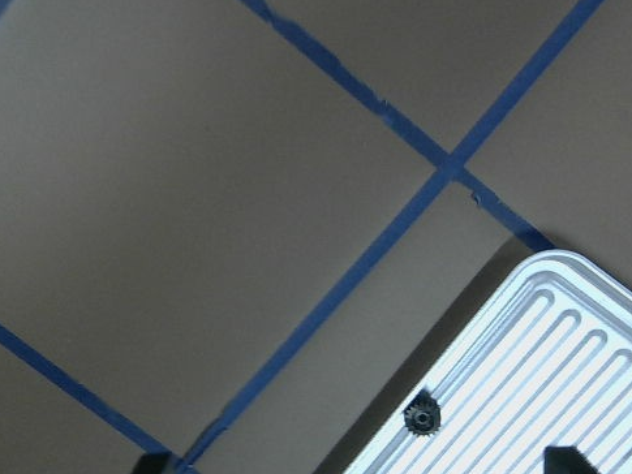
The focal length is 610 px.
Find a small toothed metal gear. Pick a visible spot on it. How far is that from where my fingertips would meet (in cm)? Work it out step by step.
Where the fingertips would meet: at (354, 464), depth: about 16.0 cm
Small toothed metal gear: at (421, 416), depth: about 35.0 cm
Forward = object depth - fingertip depth = 35.0 - 16.0 = 19.0 cm
Right of the fingertips: about 5.2 cm
Down from the fingertips: about 4.0 cm
Distance = sqrt(forward^2 + right^2 + down^2) = sqrt(19.0^2 + 5.2^2 + 4.0^2) = 20.1 cm
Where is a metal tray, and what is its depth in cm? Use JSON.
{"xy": [566, 362], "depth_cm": 34.9}
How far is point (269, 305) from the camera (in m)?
0.348
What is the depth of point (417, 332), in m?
0.350
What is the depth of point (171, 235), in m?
0.342
